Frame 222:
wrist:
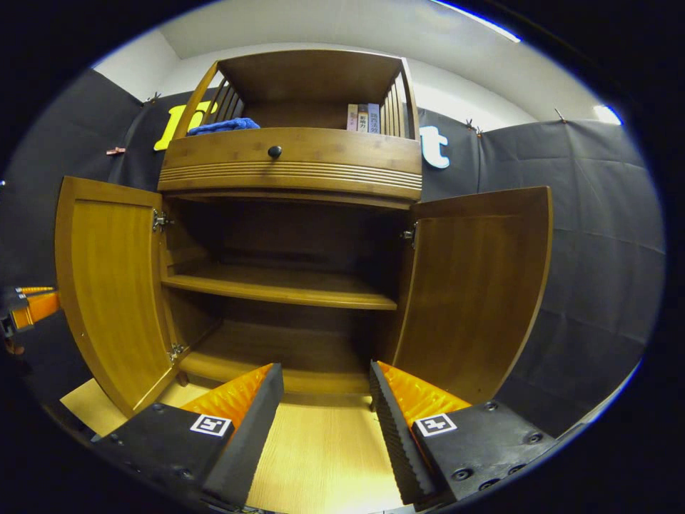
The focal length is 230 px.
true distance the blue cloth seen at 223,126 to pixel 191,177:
17.0 centimetres
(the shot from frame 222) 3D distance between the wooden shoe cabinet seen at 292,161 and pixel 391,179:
19.0 centimetres
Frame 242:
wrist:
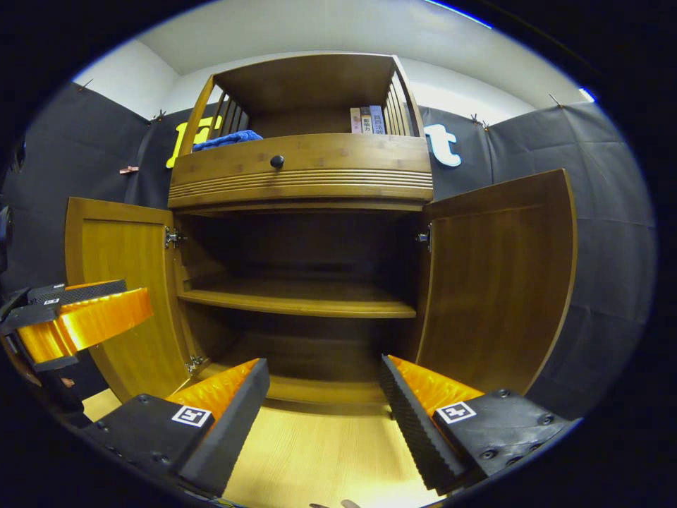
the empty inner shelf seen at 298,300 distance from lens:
48.7 centimetres
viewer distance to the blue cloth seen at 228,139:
42.5 centimetres
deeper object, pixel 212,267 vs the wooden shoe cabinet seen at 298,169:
Pixel 212,267
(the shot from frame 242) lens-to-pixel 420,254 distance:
43.4 centimetres
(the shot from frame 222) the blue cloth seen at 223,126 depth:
39.6 centimetres
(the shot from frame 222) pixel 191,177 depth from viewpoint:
36.4 centimetres
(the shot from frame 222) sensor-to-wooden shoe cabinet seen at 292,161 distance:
38.7 centimetres
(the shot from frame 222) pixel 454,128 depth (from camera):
102.3 centimetres
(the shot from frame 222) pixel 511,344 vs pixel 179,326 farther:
Pixel 179,326
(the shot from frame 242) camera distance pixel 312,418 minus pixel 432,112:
-49.0 centimetres
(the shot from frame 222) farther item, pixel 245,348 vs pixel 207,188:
Pixel 245,348
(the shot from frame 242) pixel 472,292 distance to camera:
25.5 centimetres
